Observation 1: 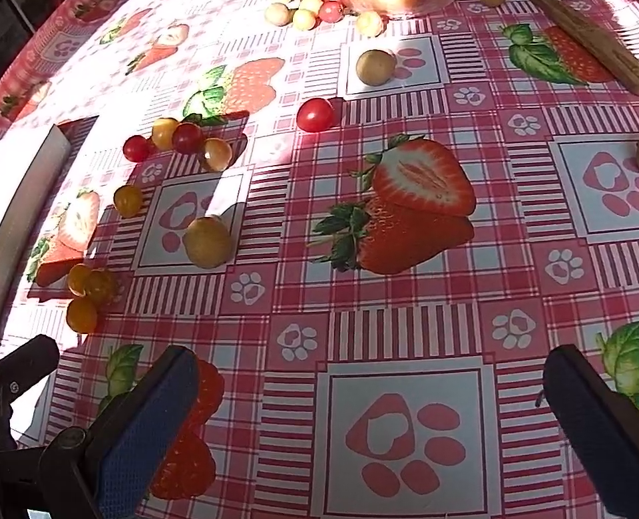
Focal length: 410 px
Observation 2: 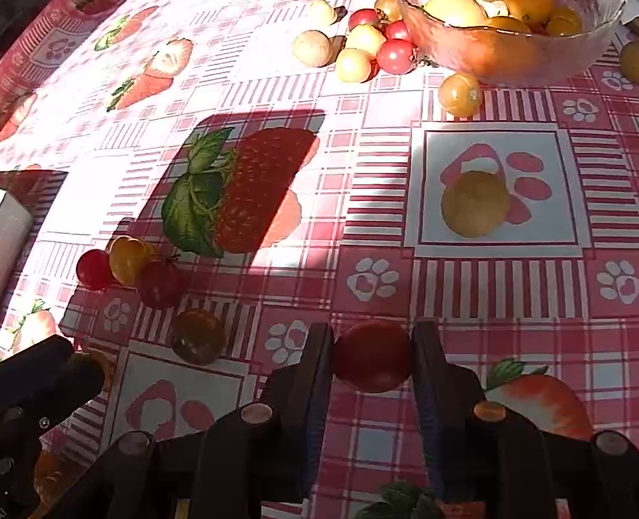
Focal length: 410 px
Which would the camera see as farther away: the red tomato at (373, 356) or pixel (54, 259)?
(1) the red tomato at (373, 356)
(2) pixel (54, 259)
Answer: (2)
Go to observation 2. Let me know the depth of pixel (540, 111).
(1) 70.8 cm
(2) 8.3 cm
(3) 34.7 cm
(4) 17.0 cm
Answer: (4)
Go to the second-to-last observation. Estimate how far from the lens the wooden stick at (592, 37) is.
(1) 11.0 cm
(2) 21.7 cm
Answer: (2)
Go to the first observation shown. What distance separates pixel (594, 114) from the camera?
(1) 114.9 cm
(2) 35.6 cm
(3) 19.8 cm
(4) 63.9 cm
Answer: (3)
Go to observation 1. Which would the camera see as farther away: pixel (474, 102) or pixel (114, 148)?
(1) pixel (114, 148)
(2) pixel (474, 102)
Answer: (1)
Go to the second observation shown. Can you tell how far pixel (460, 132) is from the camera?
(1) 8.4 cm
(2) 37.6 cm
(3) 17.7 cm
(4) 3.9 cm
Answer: (3)
